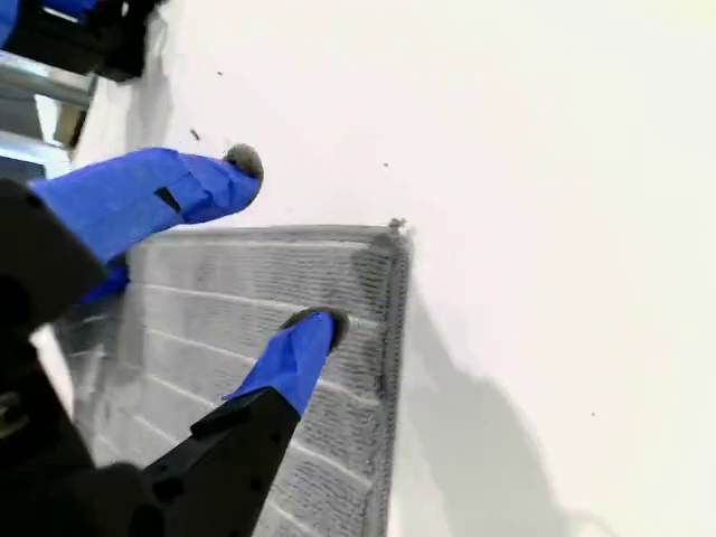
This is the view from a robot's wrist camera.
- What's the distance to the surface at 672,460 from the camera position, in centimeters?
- 10.8 centimeters
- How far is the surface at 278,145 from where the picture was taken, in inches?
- 8.5 inches
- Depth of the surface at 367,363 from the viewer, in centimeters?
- 16.6 centimeters
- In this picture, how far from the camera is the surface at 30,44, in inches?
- 11.3 inches
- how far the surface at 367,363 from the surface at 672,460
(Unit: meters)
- 0.087 meters
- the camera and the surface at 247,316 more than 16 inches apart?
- No
